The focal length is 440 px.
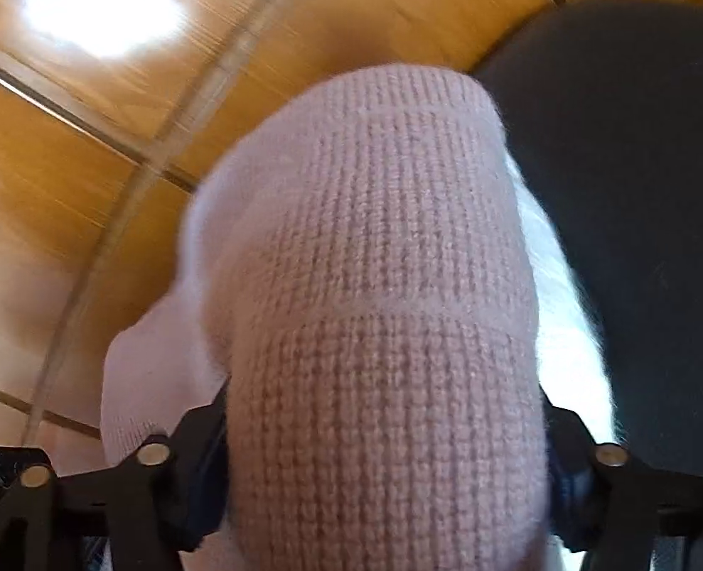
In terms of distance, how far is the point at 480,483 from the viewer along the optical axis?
3.10 inches

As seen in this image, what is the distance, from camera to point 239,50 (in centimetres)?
29.6

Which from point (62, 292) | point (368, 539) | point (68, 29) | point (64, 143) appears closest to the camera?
point (368, 539)

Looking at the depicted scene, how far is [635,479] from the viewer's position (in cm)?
6.9

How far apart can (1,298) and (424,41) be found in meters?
0.468

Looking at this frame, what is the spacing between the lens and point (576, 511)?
74 mm

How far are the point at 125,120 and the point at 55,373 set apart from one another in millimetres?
296

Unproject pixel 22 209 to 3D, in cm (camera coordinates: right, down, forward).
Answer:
(-28.8, -5.9, 29.9)

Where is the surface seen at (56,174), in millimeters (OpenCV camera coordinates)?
(-248, -87, 298)

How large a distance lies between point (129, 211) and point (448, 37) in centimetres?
31.7

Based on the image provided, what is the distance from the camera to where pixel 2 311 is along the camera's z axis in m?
0.341

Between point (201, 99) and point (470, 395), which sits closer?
point (470, 395)

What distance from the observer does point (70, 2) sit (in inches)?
8.83

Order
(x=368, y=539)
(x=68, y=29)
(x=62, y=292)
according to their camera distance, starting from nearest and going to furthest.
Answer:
(x=368, y=539) → (x=68, y=29) → (x=62, y=292)

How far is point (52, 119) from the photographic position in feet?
0.897

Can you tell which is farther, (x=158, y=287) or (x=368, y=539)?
(x=158, y=287)

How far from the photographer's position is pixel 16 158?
10.83 inches

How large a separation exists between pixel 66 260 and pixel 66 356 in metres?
0.122

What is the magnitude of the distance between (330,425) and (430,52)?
351mm

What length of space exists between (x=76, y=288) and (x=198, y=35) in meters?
0.253

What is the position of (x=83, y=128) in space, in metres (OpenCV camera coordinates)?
(-0.217, -0.120, 0.288)

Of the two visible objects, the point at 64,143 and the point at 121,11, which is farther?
the point at 64,143

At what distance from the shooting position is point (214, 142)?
33.2 cm
